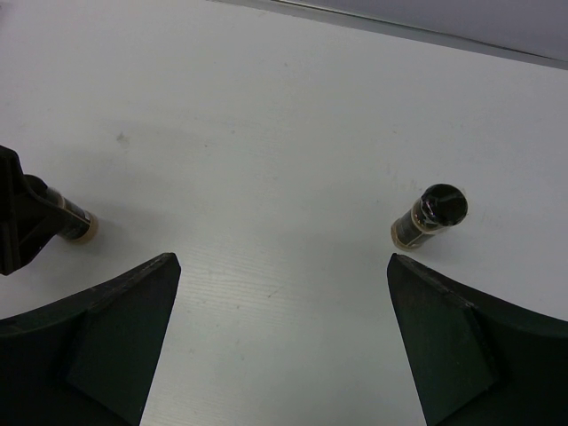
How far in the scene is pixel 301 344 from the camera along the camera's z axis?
0.36m

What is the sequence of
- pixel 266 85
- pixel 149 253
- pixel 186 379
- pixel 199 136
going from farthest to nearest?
pixel 266 85, pixel 199 136, pixel 149 253, pixel 186 379

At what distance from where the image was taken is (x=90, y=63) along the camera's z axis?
47.8 cm

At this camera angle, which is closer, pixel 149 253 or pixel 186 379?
pixel 186 379

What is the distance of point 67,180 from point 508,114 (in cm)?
57.7

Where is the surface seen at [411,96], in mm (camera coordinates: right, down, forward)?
(178, -158, 475)

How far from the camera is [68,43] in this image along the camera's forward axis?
48.9cm

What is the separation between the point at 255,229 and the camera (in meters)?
0.41

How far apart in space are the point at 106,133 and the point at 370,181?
33.9 cm

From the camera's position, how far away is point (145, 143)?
0.44m

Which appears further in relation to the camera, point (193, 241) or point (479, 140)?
point (479, 140)

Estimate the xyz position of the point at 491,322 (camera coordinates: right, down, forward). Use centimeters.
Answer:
(4.5, 2.4, 7.4)

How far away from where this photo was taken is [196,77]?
1.558 ft

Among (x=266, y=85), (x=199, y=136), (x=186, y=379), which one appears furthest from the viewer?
(x=266, y=85)

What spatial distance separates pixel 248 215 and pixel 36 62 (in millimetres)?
370

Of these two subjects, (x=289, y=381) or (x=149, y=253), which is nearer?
(x=289, y=381)

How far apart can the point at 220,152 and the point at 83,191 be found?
0.17 metres

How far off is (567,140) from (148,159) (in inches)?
21.49

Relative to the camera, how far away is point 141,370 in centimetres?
11.2

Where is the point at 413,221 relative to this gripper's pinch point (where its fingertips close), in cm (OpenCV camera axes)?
(13.0, -1.1, 19.5)

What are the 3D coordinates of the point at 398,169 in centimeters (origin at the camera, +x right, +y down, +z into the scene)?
(14.7, -5.3, 43.7)

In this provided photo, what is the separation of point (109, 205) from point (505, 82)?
0.55 meters

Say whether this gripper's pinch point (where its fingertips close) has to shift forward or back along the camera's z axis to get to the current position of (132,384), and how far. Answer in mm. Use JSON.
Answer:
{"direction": "back", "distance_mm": 43}

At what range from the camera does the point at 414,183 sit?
1.415ft

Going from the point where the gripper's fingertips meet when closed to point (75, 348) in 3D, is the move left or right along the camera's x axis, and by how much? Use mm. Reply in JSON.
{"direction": "left", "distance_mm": 46}

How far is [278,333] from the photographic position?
368 millimetres

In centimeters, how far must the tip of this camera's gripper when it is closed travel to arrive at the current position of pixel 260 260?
24.8
